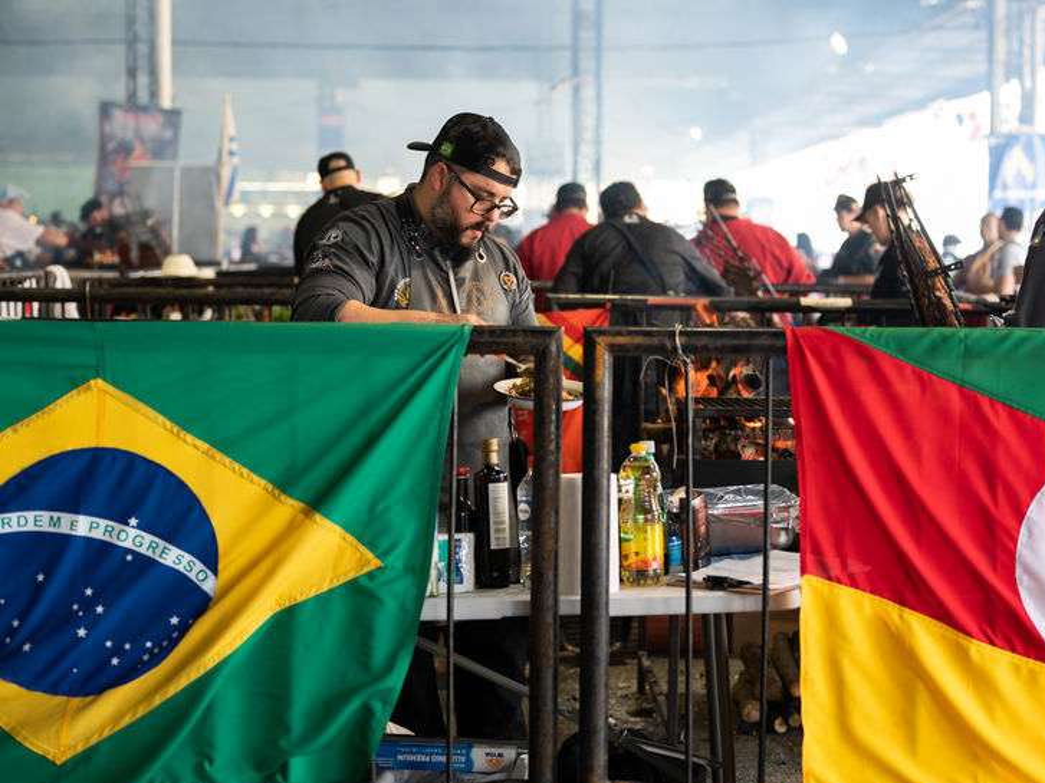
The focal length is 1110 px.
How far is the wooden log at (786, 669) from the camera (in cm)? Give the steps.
Edges: (789, 633), (791, 698)
Physical size ≈ 24.6 cm
Apparent size = sqrt((791 - 789)^2 + (698 - 633)^2) = 65 px
Distance = focal length * physical size / apparent size = 1110 * 24.6 / 65 = 420.1 cm
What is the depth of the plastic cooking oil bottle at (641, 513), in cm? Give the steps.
Edges: (638, 441), (643, 586)
Physical size ≈ 33.3 cm
Apparent size = sqrt((643 - 638)^2 + (586 - 441)^2) = 145 px
Distance = focal length * physical size / apparent size = 1110 * 33.3 / 145 = 254.9 cm
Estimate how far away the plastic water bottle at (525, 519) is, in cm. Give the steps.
Edges: (526, 472), (525, 586)
Physical size ≈ 27.4 cm
Apparent size = sqrt((526 - 525)^2 + (586 - 472)^2) = 114 px
Distance = focal length * physical size / apparent size = 1110 * 27.4 / 114 = 266.8 cm
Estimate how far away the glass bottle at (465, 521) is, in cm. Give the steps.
Edges: (466, 466), (464, 592)
Physical size ≈ 27.7 cm
Apparent size = sqrt((466 - 464)^2 + (592 - 466)^2) = 126 px
Distance = focal length * physical size / apparent size = 1110 * 27.7 / 126 = 244.0 cm
